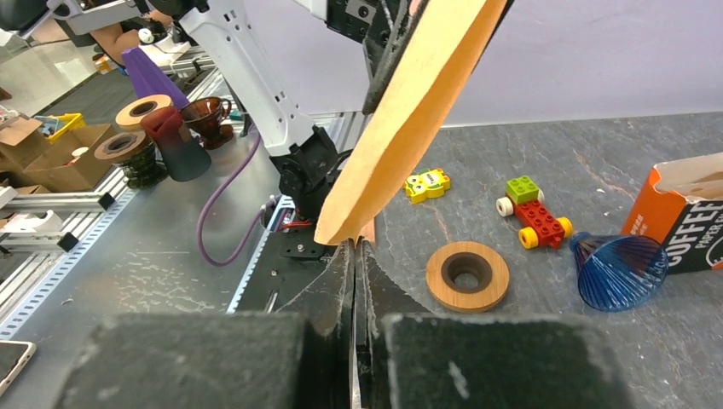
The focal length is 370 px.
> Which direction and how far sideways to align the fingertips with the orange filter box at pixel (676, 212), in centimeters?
30.9 cm to the right
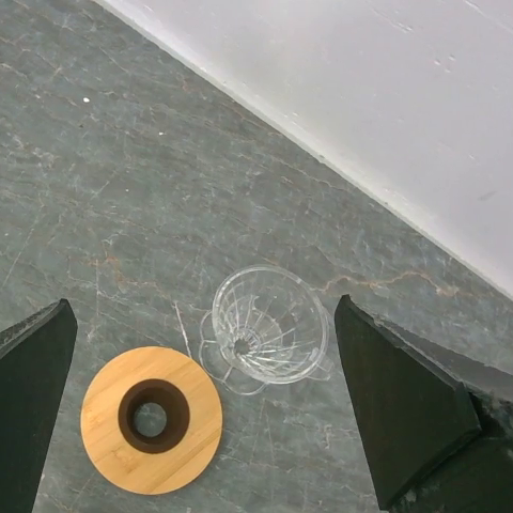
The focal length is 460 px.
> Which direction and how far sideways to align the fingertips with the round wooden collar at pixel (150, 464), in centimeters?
4.6 cm to the left
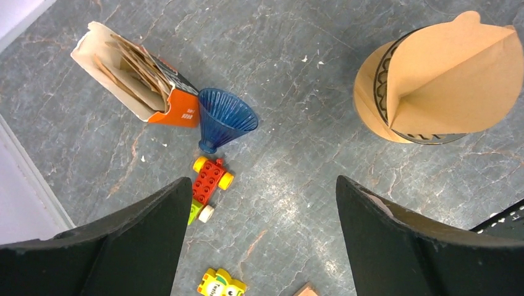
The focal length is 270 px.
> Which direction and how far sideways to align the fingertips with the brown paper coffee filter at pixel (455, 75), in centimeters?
18.8 cm to the right
